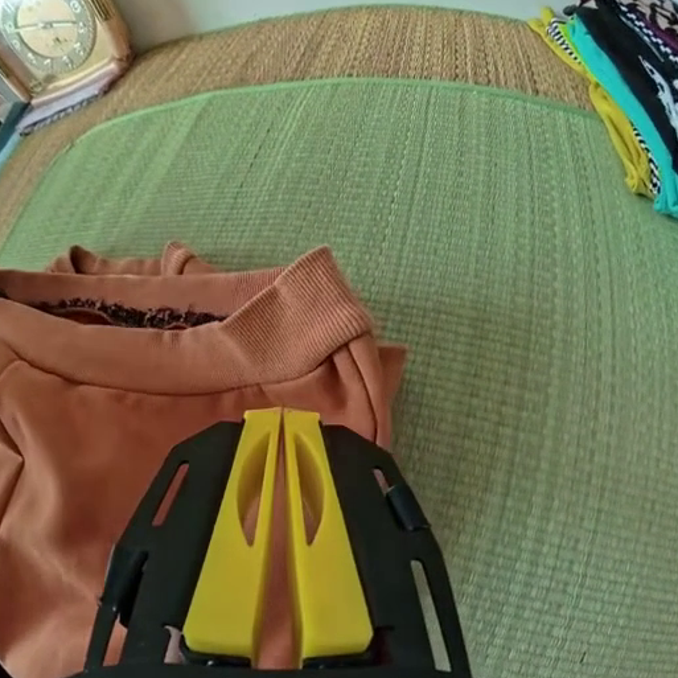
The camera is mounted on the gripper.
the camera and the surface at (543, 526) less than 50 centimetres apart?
yes
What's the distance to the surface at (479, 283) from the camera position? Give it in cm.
26.5 centimetres
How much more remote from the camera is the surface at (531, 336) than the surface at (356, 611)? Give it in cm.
18.8 centimetres
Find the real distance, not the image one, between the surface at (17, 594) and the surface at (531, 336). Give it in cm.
42.4 centimetres
